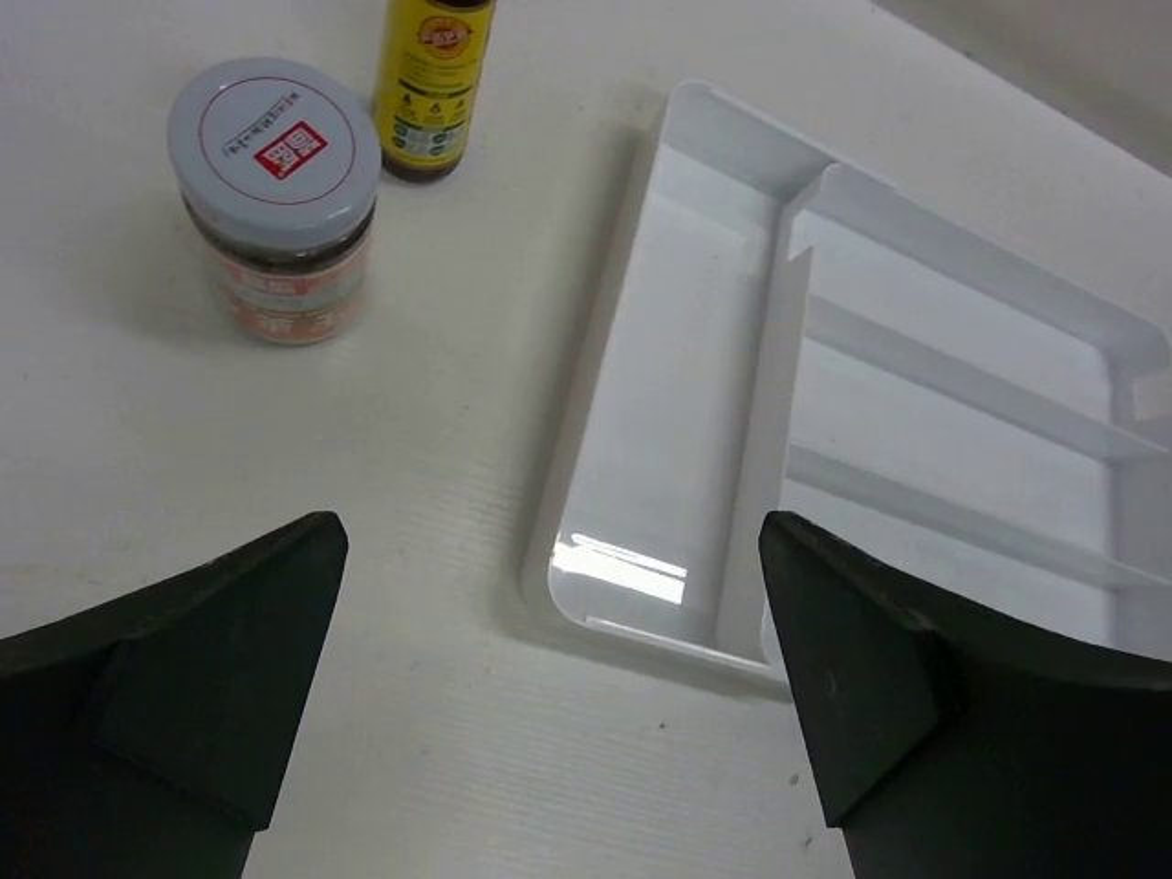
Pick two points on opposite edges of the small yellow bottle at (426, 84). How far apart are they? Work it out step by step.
True span ≈ 3.8 cm
Edge pixels: (378, 76), (474, 92)
Apparent span = sqrt((474 - 378)^2 + (92 - 76)^2) = 97 px
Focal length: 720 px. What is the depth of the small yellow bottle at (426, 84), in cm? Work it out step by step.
Distance from the camera = focal length * true span / apparent span = 720 * 3.8 / 97 = 28.2 cm
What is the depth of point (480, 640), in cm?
29.4
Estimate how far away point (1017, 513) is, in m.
0.41
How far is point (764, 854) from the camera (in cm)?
31.1
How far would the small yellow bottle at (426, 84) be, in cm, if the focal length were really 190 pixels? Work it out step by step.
Distance from the camera = focal length * true span / apparent span = 190 * 3.8 / 97 = 7.4 cm
